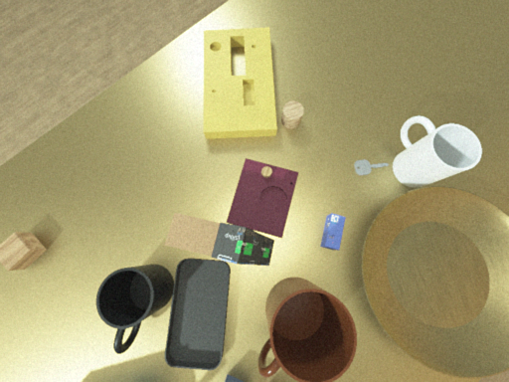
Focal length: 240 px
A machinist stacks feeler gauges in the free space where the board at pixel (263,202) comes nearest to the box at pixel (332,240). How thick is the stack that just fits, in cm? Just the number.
6
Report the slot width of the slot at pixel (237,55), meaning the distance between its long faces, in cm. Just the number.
3
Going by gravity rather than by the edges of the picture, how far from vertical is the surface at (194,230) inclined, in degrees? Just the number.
90
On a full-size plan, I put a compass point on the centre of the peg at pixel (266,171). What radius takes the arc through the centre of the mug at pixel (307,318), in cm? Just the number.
22
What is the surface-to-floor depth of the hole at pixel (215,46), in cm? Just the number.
1
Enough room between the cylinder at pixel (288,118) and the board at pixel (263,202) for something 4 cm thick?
yes
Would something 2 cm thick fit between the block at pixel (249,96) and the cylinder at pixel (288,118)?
no
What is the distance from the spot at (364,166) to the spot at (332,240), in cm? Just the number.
15
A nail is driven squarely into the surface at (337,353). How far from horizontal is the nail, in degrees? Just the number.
0
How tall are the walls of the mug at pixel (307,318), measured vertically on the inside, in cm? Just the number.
12
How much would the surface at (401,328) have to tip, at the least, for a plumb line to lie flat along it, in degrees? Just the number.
62
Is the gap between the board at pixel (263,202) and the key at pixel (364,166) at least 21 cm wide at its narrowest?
no
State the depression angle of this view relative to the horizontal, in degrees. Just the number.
77
